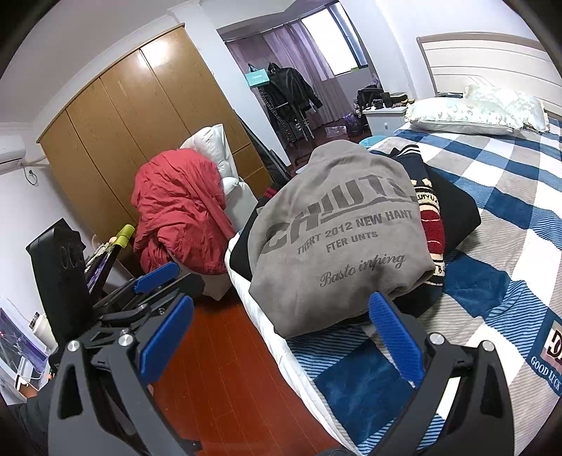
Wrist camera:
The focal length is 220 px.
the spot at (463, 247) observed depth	0.35 metres
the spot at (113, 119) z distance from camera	1.15 metres
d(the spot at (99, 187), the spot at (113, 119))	0.57 metres
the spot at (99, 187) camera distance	1.22 metres
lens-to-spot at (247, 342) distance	1.18 metres
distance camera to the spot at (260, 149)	2.02 metres
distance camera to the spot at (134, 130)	1.27 metres
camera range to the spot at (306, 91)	2.20 metres
